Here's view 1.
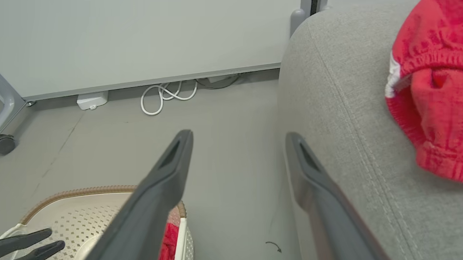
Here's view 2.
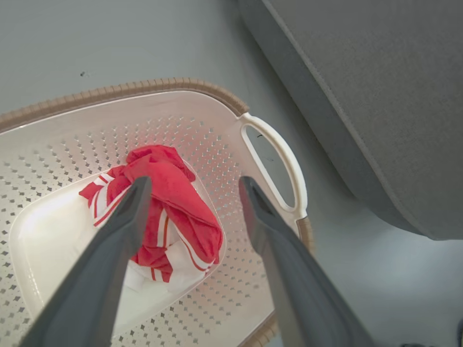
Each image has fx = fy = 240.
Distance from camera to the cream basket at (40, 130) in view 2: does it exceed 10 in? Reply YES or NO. NO
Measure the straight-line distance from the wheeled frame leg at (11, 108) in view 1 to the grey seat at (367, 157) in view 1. Close to 40.0 in.
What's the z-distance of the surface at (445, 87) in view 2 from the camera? 9.7 in.
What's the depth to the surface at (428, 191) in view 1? I'd estimate 5.8 in.
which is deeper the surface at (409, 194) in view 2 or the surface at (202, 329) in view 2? The surface at (409, 194) in view 2 lies farther out.
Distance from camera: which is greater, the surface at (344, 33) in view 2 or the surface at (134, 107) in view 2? The surface at (344, 33) in view 2, I'd say.
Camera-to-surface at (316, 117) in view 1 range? The surface at (316, 117) in view 1 sits about 10.2 in away.
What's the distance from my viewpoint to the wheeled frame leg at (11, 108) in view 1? Around 30.1 in.
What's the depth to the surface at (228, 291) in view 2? 9.4 in or so.
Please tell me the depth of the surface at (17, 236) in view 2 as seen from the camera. The camera is 9.2 in from the surface at (17, 236) in view 2.
